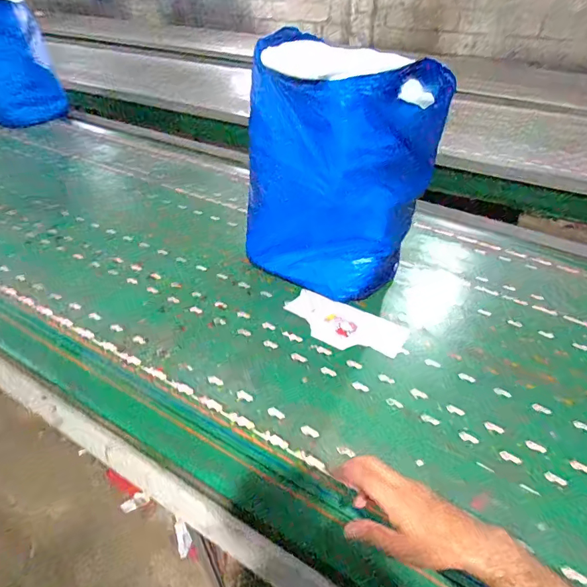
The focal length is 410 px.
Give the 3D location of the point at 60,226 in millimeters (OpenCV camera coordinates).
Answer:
(-805, -232, 1441)

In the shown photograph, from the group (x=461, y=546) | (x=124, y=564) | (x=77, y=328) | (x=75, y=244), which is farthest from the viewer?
(x=124, y=564)

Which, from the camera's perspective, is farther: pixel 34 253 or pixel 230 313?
pixel 34 253

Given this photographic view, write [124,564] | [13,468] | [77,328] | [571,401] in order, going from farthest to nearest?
[13,468], [124,564], [77,328], [571,401]

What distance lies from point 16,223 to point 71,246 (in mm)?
306

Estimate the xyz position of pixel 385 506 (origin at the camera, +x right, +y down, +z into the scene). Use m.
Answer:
(0.101, 0.233, 0.450)

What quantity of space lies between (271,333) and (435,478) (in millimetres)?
473

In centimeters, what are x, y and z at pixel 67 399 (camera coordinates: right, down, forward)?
(-46.3, 21.7, 85.5)

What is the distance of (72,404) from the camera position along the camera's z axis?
0.846 m

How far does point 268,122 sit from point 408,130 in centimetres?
34.6

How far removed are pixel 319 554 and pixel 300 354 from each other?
415mm

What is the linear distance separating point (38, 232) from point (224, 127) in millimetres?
1324

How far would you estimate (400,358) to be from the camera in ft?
3.135

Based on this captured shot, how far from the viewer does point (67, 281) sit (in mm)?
1181

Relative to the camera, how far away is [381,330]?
1.017 meters

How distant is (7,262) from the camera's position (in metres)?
1.250

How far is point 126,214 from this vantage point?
151.6 centimetres

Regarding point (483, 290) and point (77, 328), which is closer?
point (77, 328)

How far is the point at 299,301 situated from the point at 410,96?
566 millimetres

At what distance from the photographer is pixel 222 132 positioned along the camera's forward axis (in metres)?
2.293

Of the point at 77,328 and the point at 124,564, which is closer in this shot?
the point at 77,328

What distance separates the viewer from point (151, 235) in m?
1.399

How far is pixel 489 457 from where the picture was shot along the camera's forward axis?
77.7 centimetres
